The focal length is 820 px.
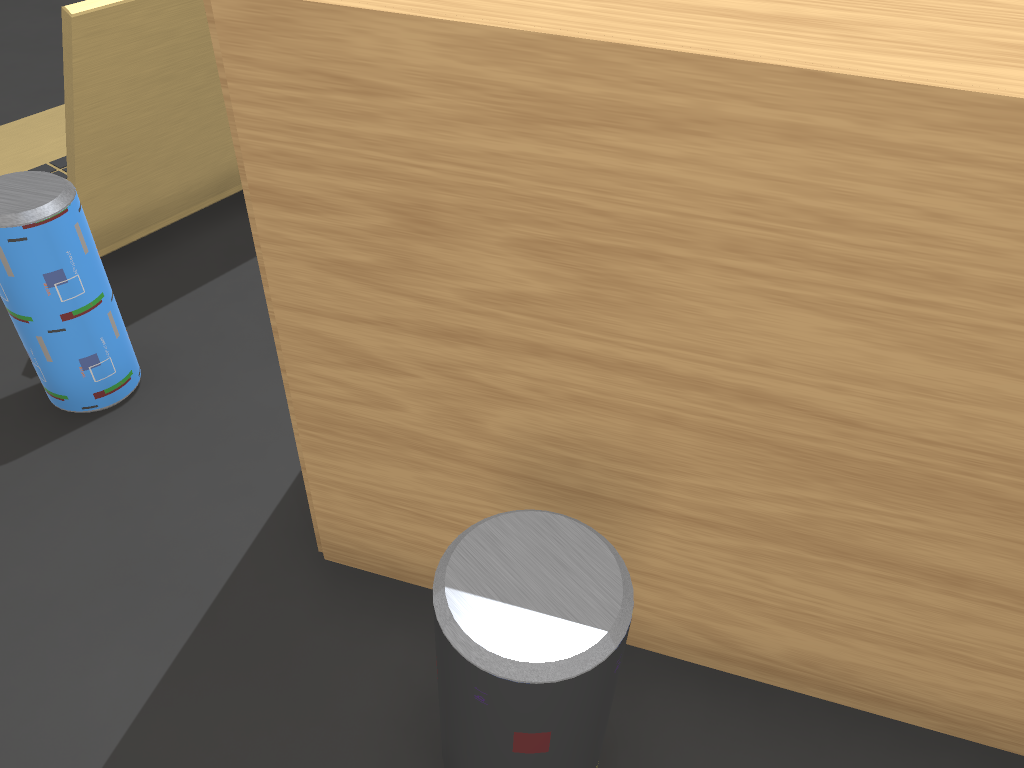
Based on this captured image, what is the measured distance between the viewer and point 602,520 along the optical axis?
13.20 inches

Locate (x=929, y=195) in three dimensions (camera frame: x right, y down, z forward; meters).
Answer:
(0.109, -0.049, 0.214)

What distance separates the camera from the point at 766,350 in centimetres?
25.9

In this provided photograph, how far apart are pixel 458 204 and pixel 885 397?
0.15 m

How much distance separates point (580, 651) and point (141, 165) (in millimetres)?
477

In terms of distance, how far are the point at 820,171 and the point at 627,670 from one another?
0.813 ft

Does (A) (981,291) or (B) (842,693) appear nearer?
(A) (981,291)

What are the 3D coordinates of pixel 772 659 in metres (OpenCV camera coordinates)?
(0.115, 0.121, 0.362)

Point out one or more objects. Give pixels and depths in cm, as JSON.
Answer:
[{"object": "can", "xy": [528, 641], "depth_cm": 25.1}]

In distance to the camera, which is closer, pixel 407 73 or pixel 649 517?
pixel 407 73

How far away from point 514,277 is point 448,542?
0.507 ft

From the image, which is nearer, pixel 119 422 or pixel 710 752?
pixel 710 752

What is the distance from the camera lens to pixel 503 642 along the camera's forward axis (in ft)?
0.82

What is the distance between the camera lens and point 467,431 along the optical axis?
32.5 cm

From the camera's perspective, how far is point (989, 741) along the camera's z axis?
1.162ft

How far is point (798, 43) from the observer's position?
216 millimetres

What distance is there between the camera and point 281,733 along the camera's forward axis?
35.1 centimetres

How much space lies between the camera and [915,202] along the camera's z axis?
0.22 meters
